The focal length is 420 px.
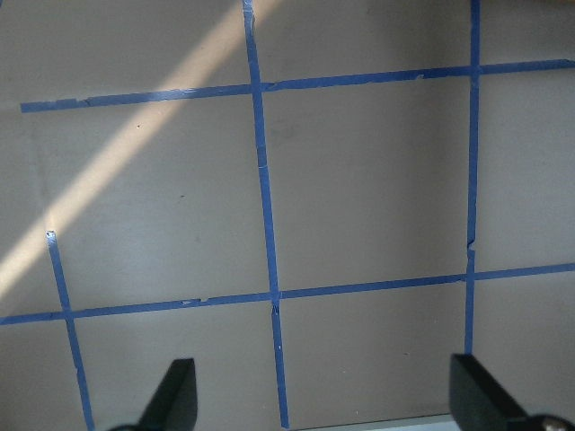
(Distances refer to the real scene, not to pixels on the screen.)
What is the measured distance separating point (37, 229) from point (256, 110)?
281 millimetres

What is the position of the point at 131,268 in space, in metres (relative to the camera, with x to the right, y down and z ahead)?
(-0.183, 0.062, 0.486)

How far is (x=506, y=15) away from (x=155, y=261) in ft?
1.540

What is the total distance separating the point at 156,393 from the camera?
12.2 cm

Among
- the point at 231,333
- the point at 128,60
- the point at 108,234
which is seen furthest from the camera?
the point at 231,333

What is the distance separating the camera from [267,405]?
1.764 ft

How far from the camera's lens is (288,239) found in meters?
0.486

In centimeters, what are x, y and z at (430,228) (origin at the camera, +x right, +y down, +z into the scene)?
(16.6, 1.5, 49.1)

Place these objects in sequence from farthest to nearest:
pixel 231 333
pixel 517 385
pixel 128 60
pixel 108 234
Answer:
pixel 517 385, pixel 231 333, pixel 108 234, pixel 128 60

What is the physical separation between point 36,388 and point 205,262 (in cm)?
27.2

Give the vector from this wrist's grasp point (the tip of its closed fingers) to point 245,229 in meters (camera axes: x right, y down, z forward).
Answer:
(-0.062, -0.042, 0.321)

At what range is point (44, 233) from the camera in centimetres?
47.2

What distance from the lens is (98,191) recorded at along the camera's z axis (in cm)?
46.3

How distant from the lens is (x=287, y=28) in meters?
0.433

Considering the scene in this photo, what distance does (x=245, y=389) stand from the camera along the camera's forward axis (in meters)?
0.530

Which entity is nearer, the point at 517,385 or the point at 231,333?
the point at 231,333

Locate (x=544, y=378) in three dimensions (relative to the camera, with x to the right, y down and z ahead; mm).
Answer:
(336, 215, 548)

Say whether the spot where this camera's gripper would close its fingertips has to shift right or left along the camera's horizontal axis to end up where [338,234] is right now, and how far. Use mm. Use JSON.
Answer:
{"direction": "right", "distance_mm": 45}

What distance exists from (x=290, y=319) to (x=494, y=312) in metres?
0.255

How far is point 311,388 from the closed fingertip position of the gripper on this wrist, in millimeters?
409

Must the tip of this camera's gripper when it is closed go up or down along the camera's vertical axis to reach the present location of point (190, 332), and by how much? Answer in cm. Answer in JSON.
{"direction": "down", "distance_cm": 8.5}

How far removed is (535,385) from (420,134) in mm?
373

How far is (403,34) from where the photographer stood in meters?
0.439

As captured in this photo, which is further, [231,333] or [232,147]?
[231,333]

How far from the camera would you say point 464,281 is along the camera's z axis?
50.9 cm

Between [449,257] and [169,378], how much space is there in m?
0.436
